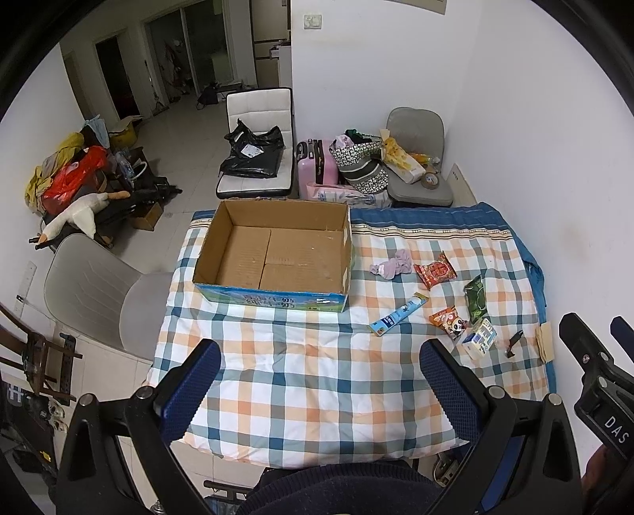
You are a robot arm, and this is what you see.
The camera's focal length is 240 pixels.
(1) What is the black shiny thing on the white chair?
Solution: It is a black plastic bag.
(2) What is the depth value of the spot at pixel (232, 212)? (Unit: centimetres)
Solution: 63.6
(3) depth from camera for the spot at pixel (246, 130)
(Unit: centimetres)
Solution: 123.0
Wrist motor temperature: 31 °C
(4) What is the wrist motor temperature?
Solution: The wrist motor is at 31 °C.
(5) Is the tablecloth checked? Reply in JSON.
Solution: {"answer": "yes"}
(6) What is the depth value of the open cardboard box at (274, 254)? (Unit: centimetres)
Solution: 63.8
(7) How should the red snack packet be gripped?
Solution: Gently, without crushing it.
